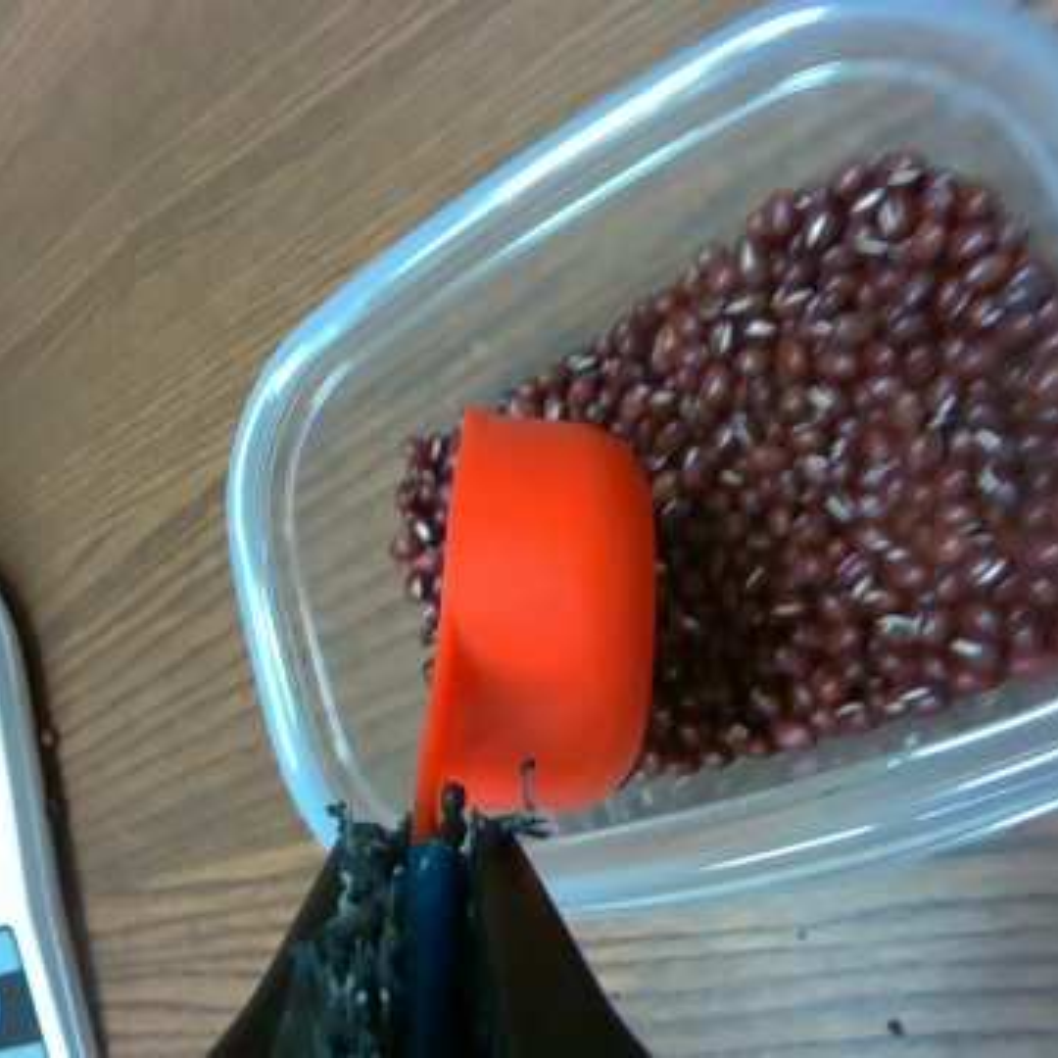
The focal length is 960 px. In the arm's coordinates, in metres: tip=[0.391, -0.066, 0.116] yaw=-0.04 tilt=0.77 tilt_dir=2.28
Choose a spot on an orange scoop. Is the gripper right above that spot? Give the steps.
Orange scoop: at (545, 721)
Spot straight below the gripper: (738, 765)
Gap right in the image ≈ -0.006 m
Gap up in the image ≈ 0.012 m
Image right, in the arm's axes = (cos(yaw), sin(yaw)) = (cos(-0.04), sin(-0.04)) = (0.999, -0.040)
Image up, in the arm's axes = (-sin(yaw), cos(yaw)) = (0.040, 0.999)
Move = gap right × image right + gap up × image up = -0.006 × (0.999, -0.040) + 0.012 × (0.040, 0.999) = (-0.006, 0.012) m
Target = tip + move = (0.391, -0.066) + (-0.006, 0.012) = (0.385, -0.054) m
Length of the move = √((-0.006)² + 0.012²) = 0.013 m
Lined up (within 0.02 m)? 0.013 < 0.02, so yes
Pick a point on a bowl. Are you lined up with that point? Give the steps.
Bowl: at (827, 83)
Spot straight below the gripper: (738, 765)
Gap right in the image ≈ 0.026 m
Gap up in the image ≈ 0.105 m
Image right, in the arm's axes = (cos(yaw), sin(yaw)) = (cos(-0.04), sin(-0.04)) = (0.999, -0.040)
Image up, in the arm's axes = (-sin(yaw), cos(yaw)) = (0.040, 0.999)
Move = gap right × image right + gap up × image up = 0.026 × (0.999, -0.040) + 0.105 × (0.040, 0.999) = (0.030, 0.104) m
Target = tip + move = (0.391, -0.066) + (0.030, 0.104) = (0.421, 0.038) m
Length of the move = √(0.030² + 0.104²) = 0.108 m
Lined up (within 0.02 m)? 0.108 ≥ 0.02, so no
